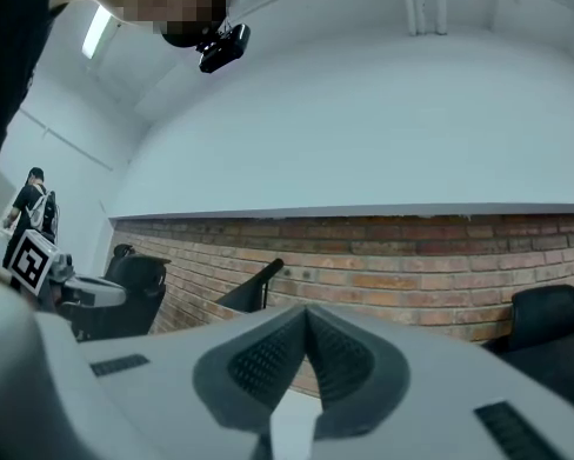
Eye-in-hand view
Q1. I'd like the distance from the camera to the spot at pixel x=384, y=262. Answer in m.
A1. 0.571 metres

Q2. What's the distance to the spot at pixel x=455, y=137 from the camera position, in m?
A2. 0.424 metres

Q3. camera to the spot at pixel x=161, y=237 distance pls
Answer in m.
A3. 1.301 metres

